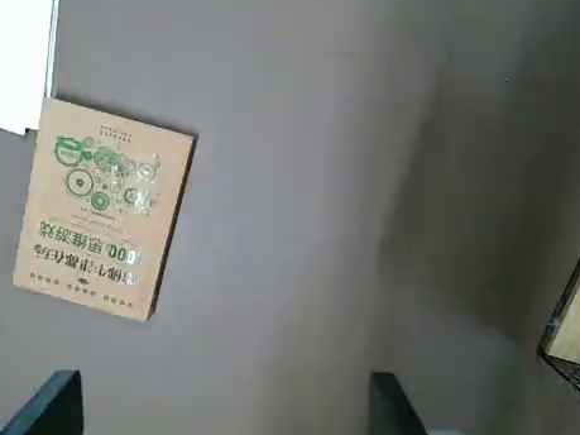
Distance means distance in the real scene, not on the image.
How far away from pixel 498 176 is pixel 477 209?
0.043 metres

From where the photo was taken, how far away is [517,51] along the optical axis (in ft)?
1.774

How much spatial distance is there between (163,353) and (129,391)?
0.073 meters

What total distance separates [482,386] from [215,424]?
13.44 inches

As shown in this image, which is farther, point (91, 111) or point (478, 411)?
point (478, 411)

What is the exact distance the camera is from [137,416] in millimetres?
625

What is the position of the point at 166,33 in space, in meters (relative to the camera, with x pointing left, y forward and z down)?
(0.135, 0.527, -0.201)

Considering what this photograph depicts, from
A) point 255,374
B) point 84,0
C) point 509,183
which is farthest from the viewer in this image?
point 255,374

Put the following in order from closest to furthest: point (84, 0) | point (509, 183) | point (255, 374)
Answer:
point (84, 0) → point (509, 183) → point (255, 374)

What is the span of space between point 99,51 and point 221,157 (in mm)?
179

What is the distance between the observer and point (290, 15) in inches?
20.74

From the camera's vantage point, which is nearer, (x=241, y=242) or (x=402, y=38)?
(x=402, y=38)

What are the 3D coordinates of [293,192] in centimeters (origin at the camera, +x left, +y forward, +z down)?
(-0.3, 56.7, -2.8)

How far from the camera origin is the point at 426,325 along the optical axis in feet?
1.991

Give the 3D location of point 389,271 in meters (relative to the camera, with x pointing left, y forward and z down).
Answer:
(-0.117, 0.590, 0.064)

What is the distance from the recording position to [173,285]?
58.6 centimetres

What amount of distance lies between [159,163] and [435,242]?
1.080ft

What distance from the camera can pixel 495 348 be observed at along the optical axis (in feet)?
2.021

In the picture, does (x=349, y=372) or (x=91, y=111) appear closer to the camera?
(x=91, y=111)

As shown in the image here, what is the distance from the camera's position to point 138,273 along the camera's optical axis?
56.8cm

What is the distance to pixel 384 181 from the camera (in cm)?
56.8

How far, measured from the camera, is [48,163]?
21.19 inches

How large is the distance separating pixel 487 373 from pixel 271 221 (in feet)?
1.085
